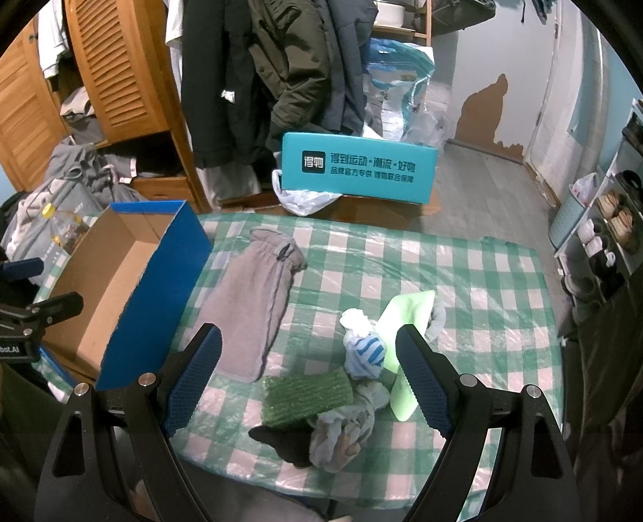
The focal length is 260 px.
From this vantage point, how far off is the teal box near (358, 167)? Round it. about 52 centimeters
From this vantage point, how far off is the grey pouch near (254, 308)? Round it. about 32 centimeters
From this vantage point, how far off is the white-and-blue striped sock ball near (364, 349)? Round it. about 28 centimeters
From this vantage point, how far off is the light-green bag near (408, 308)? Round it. about 32 centimeters
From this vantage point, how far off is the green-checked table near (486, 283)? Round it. about 36 centimeters
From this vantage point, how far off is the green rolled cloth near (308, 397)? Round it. about 25 centimeters
